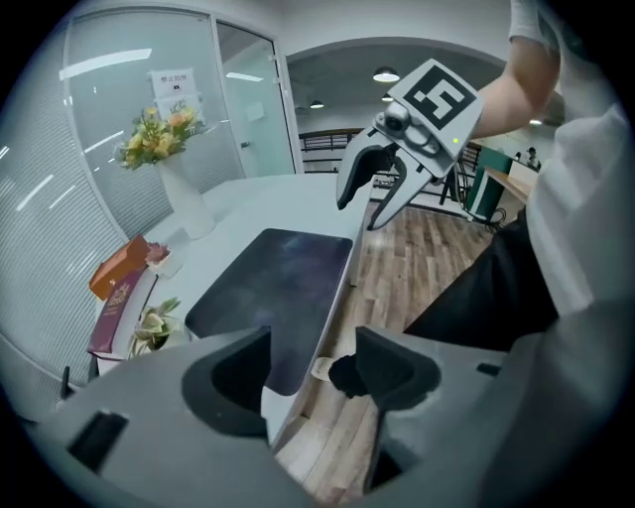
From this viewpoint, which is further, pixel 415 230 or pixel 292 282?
pixel 415 230

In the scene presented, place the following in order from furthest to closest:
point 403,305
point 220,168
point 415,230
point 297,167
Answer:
point 297,167 > point 415,230 > point 220,168 > point 403,305

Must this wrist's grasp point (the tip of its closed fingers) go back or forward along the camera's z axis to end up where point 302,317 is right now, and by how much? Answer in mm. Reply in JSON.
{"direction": "forward", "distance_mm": 71}

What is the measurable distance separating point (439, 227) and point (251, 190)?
196.7 cm

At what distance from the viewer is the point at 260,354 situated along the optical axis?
0.229 ft

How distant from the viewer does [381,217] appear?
0.17 meters

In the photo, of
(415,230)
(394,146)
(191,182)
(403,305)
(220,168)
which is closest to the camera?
(394,146)

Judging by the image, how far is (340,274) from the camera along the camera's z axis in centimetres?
22.6

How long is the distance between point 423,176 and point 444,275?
1.35 metres

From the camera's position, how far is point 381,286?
1.06 metres

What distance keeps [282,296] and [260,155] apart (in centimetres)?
259.9

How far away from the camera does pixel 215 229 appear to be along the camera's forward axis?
39.9 centimetres

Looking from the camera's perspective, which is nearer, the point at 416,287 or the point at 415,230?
the point at 416,287

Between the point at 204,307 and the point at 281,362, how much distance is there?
0.16 m

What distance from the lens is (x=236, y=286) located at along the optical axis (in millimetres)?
228

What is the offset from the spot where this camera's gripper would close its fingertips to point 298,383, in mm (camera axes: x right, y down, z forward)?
(-26, 81, 16)

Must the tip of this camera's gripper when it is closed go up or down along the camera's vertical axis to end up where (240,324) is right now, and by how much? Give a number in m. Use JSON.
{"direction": "down", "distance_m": 0.042}

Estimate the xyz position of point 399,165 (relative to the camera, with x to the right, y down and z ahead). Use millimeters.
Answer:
(96, -103, 145)

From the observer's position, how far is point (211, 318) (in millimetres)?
186

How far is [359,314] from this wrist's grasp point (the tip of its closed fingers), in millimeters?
932

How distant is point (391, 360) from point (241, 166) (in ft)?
5.45

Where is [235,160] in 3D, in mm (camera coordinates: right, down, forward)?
(-745, -872, 1158)

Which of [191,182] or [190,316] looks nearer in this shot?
[190,316]

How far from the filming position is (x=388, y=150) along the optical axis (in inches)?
5.80

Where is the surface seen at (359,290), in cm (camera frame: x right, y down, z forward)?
(32.1, 26.7, 105.8)

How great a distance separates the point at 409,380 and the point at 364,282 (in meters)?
1.12

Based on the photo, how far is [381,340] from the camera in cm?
6.8
